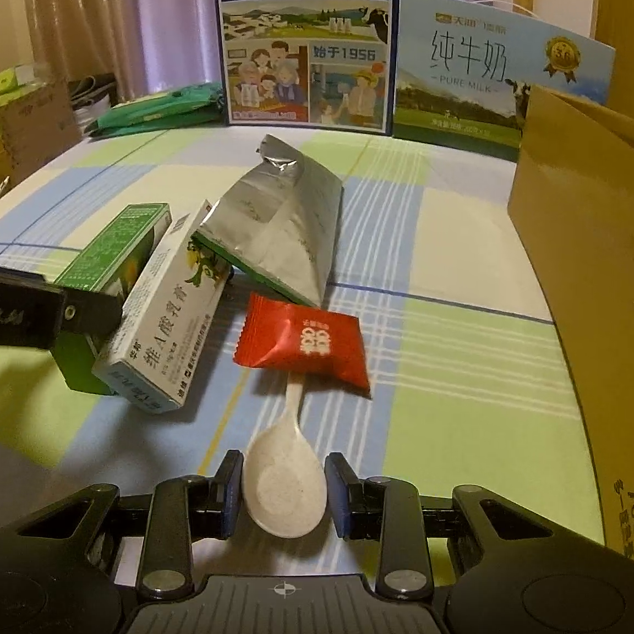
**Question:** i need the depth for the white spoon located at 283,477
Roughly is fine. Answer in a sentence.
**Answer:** The white spoon located at 283,477 lies at roughly 14 cm from the camera.

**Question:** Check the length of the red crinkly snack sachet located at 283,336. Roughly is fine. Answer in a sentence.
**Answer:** The physical length of the red crinkly snack sachet located at 283,336 comes to roughly 6 cm.

